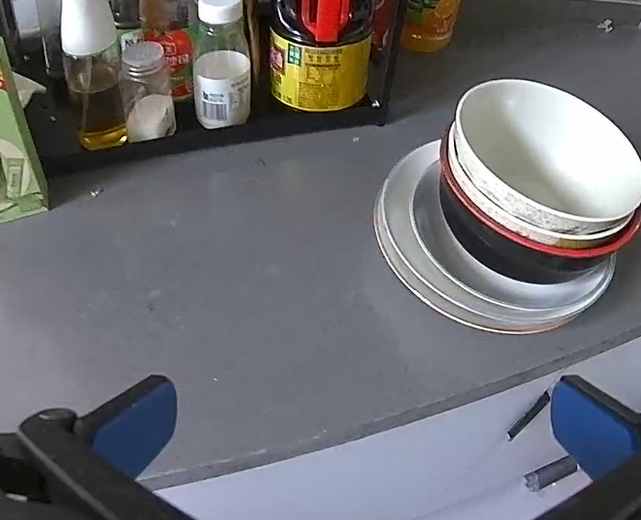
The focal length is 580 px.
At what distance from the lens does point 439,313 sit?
44.1 centimetres

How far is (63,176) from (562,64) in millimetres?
640

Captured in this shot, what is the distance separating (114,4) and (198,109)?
13.4cm

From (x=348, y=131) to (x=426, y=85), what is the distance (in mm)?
135

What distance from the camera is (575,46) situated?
2.447ft

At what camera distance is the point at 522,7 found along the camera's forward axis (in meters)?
0.74

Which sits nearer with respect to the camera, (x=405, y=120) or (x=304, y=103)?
(x=304, y=103)

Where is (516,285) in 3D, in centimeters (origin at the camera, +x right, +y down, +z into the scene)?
(14.3, 1.9, 40.1)

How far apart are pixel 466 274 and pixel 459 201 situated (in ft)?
0.19

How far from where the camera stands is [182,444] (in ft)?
1.19

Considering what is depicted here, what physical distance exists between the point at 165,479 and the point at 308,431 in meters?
0.10

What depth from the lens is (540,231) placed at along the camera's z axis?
351 millimetres

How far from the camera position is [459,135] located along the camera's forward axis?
1.218 ft

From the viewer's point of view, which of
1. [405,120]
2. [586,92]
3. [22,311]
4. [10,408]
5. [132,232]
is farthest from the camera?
[586,92]

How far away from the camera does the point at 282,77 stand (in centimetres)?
52.4

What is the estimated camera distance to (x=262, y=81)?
558mm

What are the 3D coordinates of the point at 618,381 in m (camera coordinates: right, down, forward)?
(0.366, 0.154, 0.632)

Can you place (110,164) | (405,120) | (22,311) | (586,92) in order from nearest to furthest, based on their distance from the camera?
1. (22,311)
2. (110,164)
3. (405,120)
4. (586,92)

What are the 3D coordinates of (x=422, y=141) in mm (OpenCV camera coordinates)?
(103, -121, 569)

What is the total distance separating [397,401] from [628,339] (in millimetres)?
239

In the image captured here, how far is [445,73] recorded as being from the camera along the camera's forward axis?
0.65 m

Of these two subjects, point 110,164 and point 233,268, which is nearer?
point 233,268
